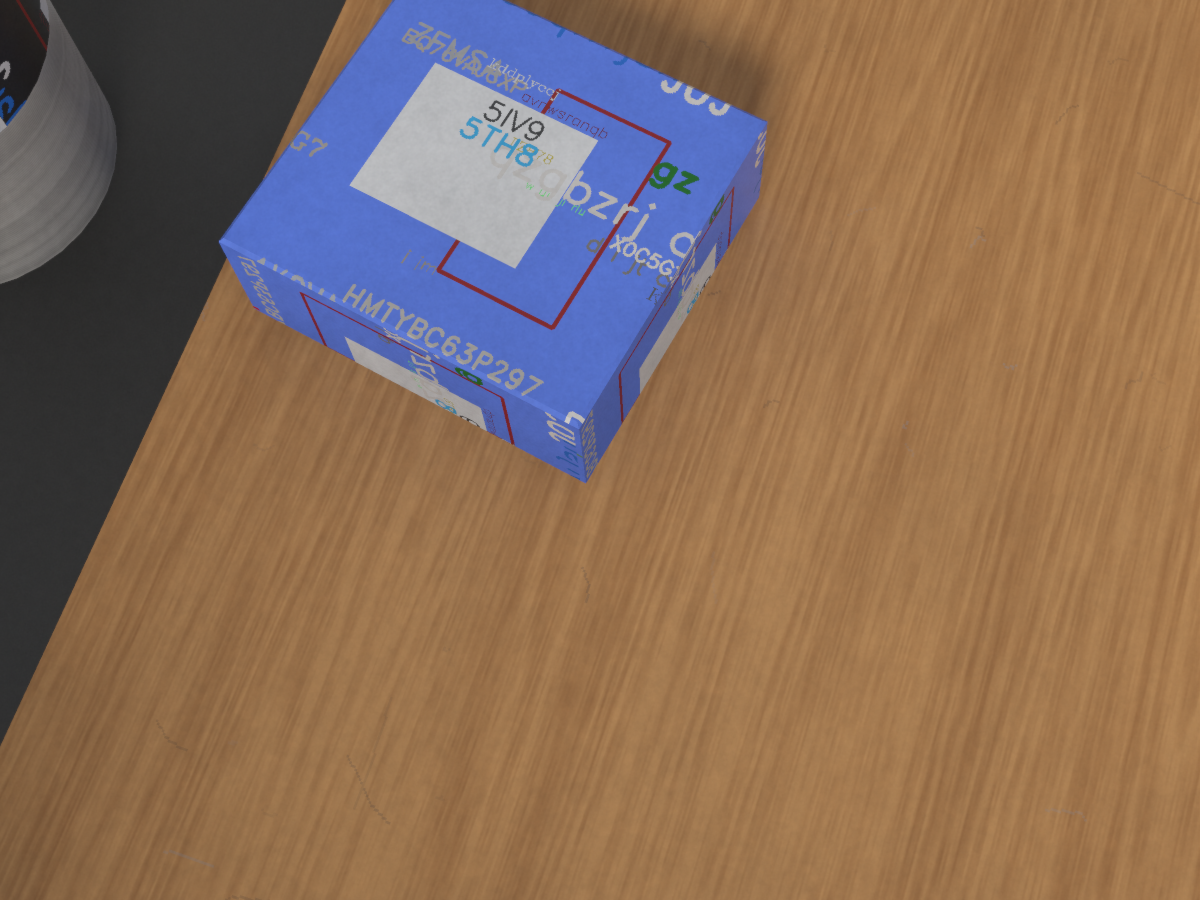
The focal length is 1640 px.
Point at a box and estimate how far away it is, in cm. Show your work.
Pixel: (501, 219)
Edges: (313, 111), (689, 309)
Span in the image = √((689 - 313)² + (309 - 111)²) = 425 px
True span ≈ 7.9 cm
Depth = focal length · true span / span in the image = 1640 · 7.9 / 425 = 30.5 cm
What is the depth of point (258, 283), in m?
0.303
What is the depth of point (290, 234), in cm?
29.3
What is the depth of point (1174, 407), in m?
0.306
